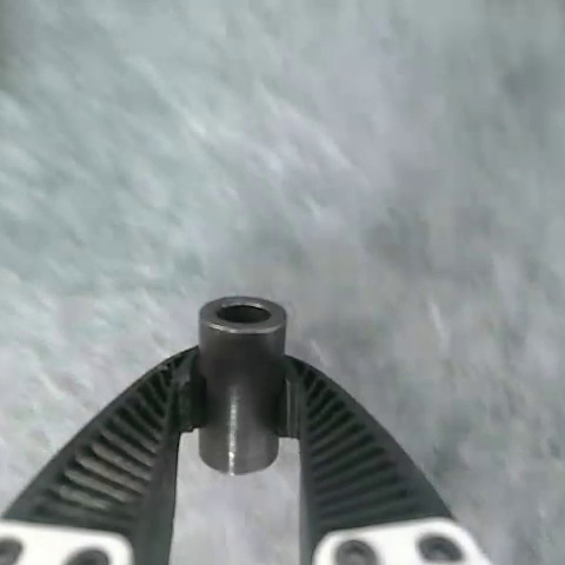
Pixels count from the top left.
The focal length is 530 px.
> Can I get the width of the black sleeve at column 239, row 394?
1.8cm
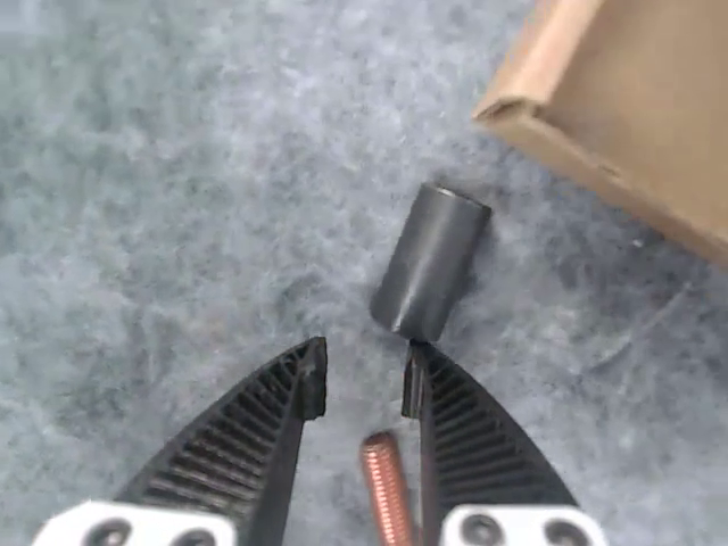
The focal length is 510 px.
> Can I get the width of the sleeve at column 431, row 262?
2.0cm
